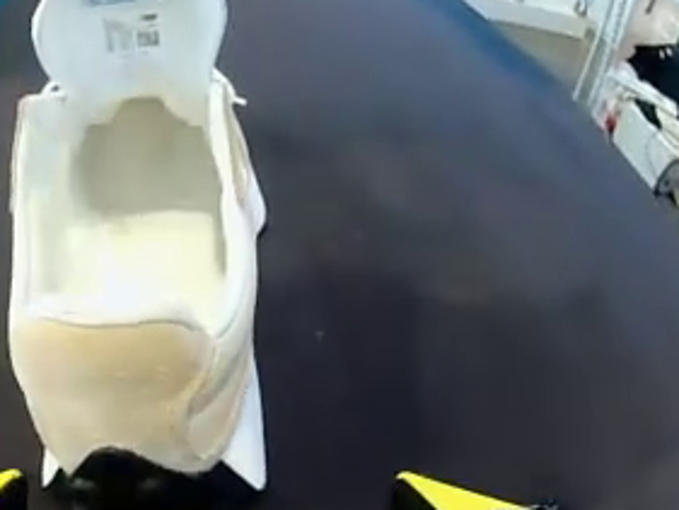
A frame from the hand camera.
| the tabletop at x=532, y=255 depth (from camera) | 12.6 inches. |
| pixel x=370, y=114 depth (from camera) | 15.5 inches. |
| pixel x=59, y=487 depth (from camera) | 6.8 inches. |
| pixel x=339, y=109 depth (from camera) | 15.3 inches. |
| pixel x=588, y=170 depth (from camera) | 16.0 inches. |
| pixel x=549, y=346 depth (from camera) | 10.8 inches. |
